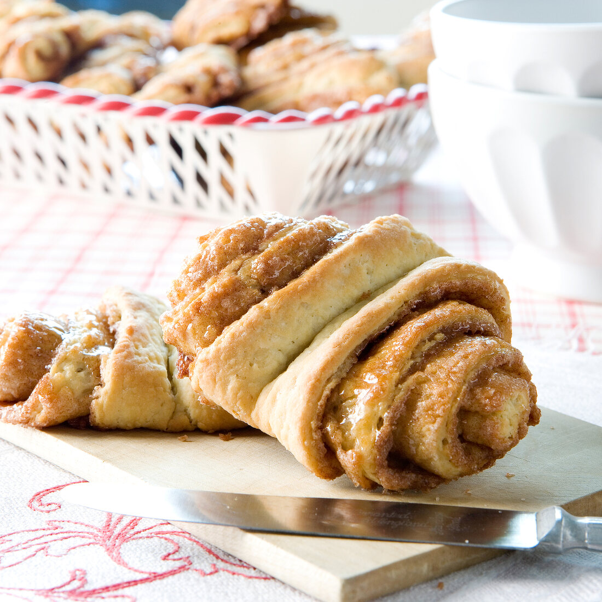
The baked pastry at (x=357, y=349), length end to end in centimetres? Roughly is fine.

10 cm

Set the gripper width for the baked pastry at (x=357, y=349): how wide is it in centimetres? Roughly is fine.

7 cm

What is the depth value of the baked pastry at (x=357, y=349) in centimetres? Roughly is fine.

35 cm

